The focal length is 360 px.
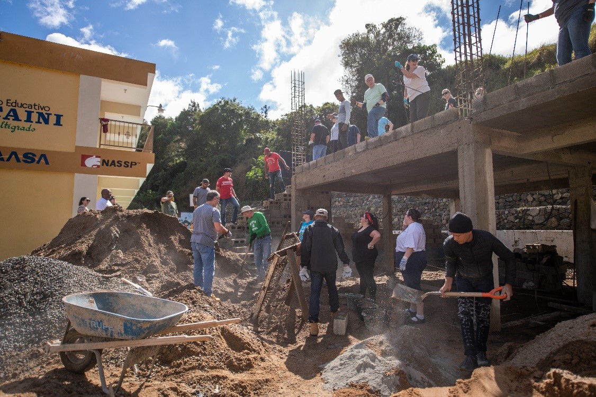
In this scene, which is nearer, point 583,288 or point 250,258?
point 583,288

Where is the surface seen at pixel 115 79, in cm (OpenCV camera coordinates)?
(-593, -388, 1180)

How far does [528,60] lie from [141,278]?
2214 centimetres

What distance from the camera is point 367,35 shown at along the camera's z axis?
84.0 ft

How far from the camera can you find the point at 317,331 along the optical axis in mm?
5418

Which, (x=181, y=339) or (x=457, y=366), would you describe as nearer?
(x=181, y=339)

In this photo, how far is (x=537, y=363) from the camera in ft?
10.9

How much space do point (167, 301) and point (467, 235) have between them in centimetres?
327

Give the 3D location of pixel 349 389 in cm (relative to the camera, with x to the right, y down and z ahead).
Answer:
(51, 191, 362)

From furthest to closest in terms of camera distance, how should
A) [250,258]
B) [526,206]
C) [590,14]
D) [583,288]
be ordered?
[526,206] > [250,258] > [583,288] > [590,14]

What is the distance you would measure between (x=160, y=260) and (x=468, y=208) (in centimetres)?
616

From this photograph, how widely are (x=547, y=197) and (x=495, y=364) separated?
43.7 feet

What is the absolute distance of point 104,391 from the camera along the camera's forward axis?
3.05 metres

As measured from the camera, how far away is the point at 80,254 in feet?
23.1

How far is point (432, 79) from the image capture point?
21625 millimetres

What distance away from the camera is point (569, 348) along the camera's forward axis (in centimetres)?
323

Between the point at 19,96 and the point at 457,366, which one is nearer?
the point at 457,366

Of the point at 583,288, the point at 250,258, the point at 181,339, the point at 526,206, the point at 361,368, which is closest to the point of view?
the point at 181,339

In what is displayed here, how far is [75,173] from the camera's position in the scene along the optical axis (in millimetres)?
10859

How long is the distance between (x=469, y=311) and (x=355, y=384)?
151cm

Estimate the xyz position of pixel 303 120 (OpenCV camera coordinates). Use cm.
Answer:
(18, -255, 1186)

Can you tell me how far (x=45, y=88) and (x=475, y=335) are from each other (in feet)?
40.9

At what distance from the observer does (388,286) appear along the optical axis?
8797mm
